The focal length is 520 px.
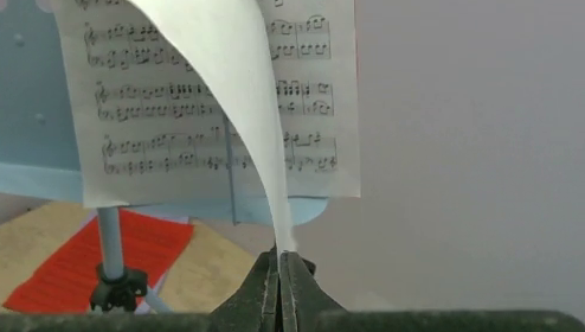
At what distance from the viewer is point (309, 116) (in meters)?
0.342

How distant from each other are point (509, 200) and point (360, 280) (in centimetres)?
29.9

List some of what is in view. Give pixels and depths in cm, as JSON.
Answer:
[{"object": "printed sheet music page", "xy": [200, 112], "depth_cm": 35.8}]

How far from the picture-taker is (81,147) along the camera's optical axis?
1.270ft

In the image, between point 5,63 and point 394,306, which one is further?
point 394,306

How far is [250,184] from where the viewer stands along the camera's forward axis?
14.42 inches

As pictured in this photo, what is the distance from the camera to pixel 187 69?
13.70 inches

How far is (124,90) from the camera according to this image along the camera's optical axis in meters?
0.366

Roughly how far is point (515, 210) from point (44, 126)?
539 millimetres

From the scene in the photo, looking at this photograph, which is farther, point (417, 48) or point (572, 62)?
point (417, 48)

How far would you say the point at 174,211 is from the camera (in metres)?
0.386

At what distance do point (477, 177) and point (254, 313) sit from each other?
0.620 m

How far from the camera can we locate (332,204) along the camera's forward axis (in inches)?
32.98

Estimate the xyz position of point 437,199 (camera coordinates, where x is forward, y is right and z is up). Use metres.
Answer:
(0.711, 0.198, -0.046)

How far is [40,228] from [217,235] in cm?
34.5

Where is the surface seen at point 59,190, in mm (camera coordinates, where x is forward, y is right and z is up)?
(407, -185, -19)

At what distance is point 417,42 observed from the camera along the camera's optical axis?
648 mm

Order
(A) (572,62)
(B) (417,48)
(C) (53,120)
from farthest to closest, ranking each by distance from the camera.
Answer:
1. (B) (417,48)
2. (A) (572,62)
3. (C) (53,120)
